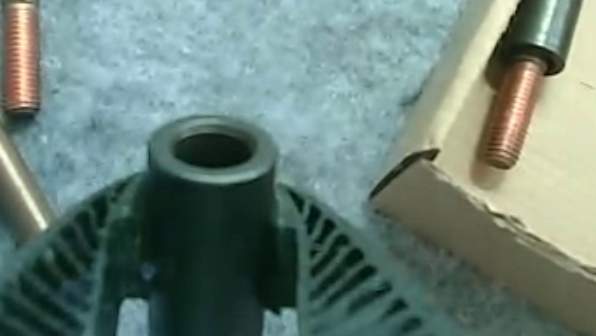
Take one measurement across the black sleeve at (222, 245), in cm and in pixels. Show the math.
True size ≈ 2.0 cm
Edges: (142, 245), (278, 245)
Apparent size = 278 - 142 = 136 px
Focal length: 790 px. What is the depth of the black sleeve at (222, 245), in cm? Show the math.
Depth = focal length * true size / apparent size = 790 * 2.0 / 136 = 11.6 cm
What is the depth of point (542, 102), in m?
0.220
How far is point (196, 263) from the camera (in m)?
0.112
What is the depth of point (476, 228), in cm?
17.2
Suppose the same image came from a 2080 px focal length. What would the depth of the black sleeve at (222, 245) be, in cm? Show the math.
Depth = focal length * true size / apparent size = 2080 * 2.0 / 136 = 30.6 cm
